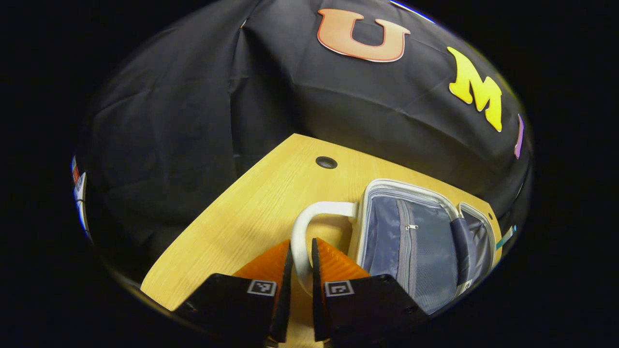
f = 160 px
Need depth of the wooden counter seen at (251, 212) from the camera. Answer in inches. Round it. ~8 in
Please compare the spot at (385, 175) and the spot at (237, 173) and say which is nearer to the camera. The spot at (385, 175)
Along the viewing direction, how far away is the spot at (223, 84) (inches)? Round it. ~12 in
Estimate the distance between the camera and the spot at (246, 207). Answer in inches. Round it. ~8 in
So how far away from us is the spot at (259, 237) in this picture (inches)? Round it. ~7 in
